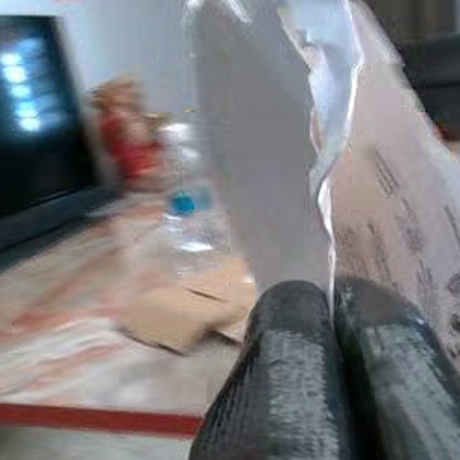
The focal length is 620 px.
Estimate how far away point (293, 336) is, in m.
0.07
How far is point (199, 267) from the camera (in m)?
0.60
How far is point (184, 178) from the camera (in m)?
0.65
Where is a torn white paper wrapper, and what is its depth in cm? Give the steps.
Position in the image: (371, 172)
Opposite edges: (231, 224), (430, 124)
Span in pixels = √((430 − 231)² + (224 − 124)²) = 223 px
True span ≈ 4.6 cm
Distance from the camera = focal length × true span / span in pixels = 620 × 4.6 / 223 = 12.8 cm
